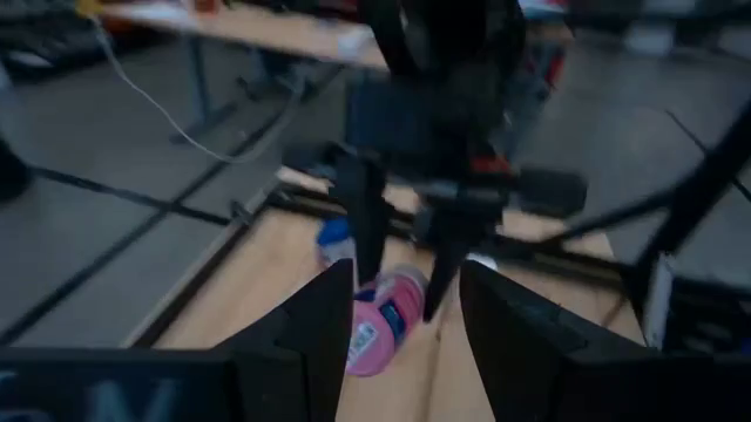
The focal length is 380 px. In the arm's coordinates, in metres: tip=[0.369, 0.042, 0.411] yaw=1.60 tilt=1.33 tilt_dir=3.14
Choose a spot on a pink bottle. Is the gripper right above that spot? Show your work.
Pink bottle: at (390, 299)
Going straight down, the gripper lands: below the picture
Offset right in the picture: about 0.003 m
Offset up in the picture: about 0.059 m
Picture right, in the arm's axes = (cos(yaw), sin(yaw)) = (cos(1.60), sin(1.60)) = (-0.029, 1.000)
Picture up, in the arm's axes = (-sin(yaw), cos(yaw)) = (-1.000, -0.029)
Move = offset right * picture right + offset up * picture up = 0.003 * (-0.029, 1.000) + 0.059 * (-1.000, -0.029) = (-0.059, 0.001) m
Goal = tip + move = (0.369, 0.042) + (-0.059, 0.001) = (0.310, 0.043) m
Length of the move = sqrt((-0.059)^2 + 0.001^2) = 0.059 m
Lined up (within 0.02 m)? 0.059 >= 0.02, so no
